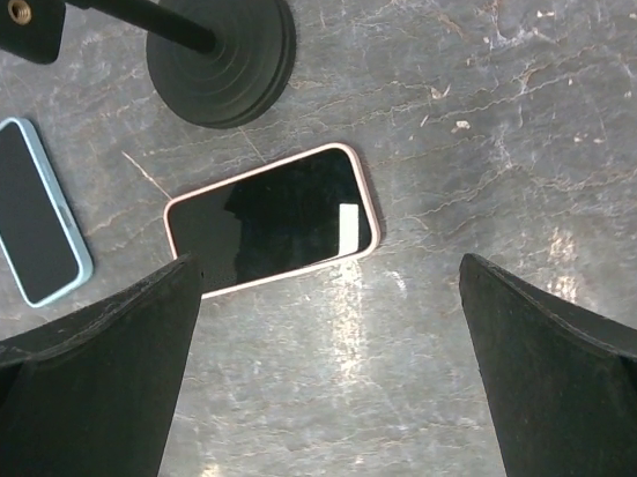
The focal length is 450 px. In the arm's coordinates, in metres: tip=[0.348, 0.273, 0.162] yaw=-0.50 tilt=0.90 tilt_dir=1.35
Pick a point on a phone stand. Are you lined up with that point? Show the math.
Phone stand: at (221, 43)
Spot straight below the gripper: (406, 229)
Error right in the picture: about -0.120 m
Error up in the picture: about 0.125 m
Picture right, in the arm's axes = (cos(yaw), sin(yaw)) = (cos(-0.50), sin(-0.50)) = (0.878, -0.479)
Picture up, in the arm's axes = (-sin(yaw), cos(yaw)) = (0.479, 0.878)
Move = error right * picture right + error up * picture up = -0.120 * (0.878, -0.479) + 0.125 * (0.479, 0.878) = (-0.045, 0.167) m
Target = tip + move = (0.348, 0.273) + (-0.045, 0.167) = (0.303, 0.440) m
Length of the move = sqrt((-0.045)^2 + 0.167^2) = 0.173 m
Lined up (within 0.02 m)? 0.173 >= 0.02, so no
